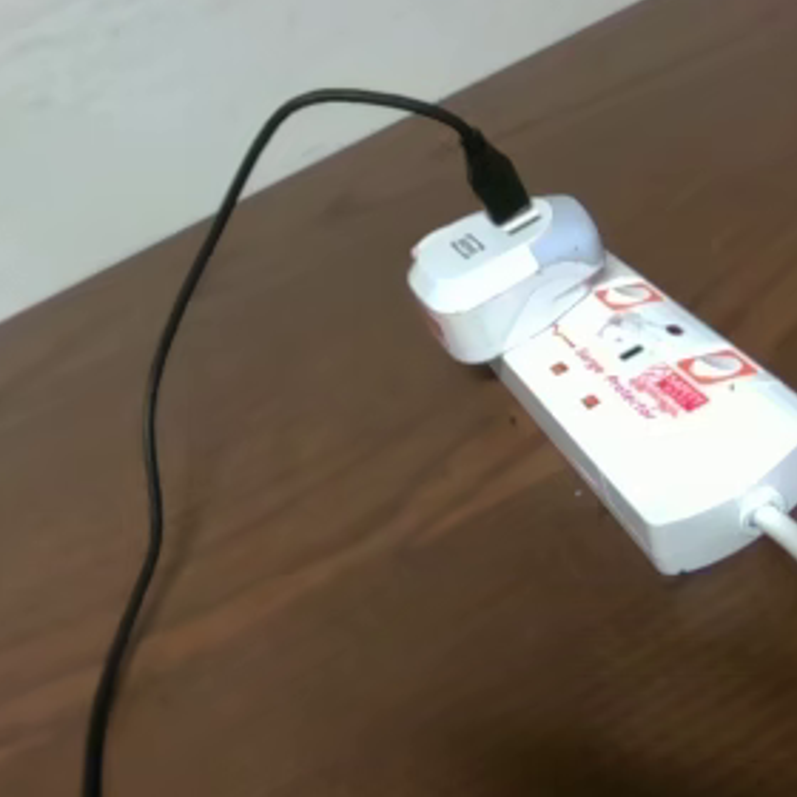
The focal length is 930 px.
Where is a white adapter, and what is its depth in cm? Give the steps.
Location: (502, 274)
Edge pixels: (428, 315), (592, 223)
Size in the image = sqrt((592 - 428)^2 + (315 - 223)^2) = 188 px
Real size ≈ 6.6 cm
Depth = focal length * real size / size in the image = 930 * 6.6 / 188 = 32.6 cm
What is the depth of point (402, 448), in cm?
35.0
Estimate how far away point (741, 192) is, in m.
0.396
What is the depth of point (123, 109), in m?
0.557
